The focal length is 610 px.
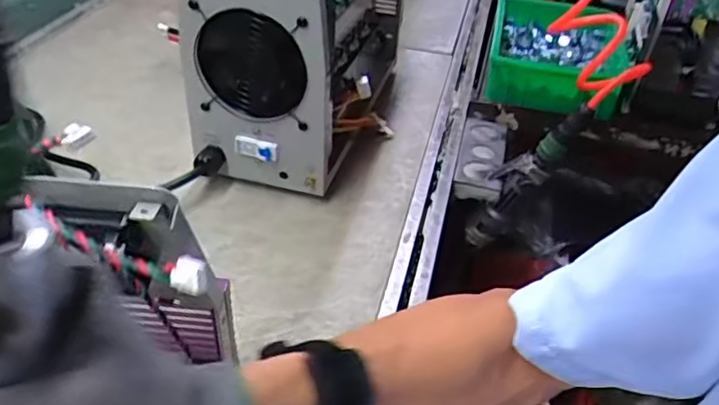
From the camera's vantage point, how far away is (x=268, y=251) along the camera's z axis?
60.8cm

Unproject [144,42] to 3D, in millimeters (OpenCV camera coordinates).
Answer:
(-346, -258, 984)

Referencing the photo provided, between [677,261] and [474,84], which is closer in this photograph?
[677,261]

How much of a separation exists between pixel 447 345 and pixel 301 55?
314 mm

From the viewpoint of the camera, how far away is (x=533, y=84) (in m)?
0.82

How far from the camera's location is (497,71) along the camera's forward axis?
0.81 metres

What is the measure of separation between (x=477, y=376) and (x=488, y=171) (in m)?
0.43

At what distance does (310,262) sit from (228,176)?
0.15m

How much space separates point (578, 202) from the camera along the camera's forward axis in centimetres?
105.6

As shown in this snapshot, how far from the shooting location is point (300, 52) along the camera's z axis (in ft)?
1.82

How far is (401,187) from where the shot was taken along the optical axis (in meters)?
0.70

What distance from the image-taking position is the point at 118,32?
104.0cm

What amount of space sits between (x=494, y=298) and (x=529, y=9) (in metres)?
0.75

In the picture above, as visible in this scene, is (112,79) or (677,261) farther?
(112,79)

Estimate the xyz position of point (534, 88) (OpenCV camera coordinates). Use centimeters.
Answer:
(23.5, -15.3, 82.0)

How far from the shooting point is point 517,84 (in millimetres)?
818

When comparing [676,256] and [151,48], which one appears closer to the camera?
[676,256]

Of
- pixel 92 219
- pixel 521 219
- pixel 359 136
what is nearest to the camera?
pixel 92 219

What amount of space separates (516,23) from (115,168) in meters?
0.67

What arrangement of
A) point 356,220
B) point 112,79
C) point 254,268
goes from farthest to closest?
1. point 112,79
2. point 356,220
3. point 254,268

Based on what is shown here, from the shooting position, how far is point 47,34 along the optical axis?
1.04m

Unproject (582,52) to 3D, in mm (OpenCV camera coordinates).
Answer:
(348, -234, 950)

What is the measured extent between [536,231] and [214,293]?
0.80m
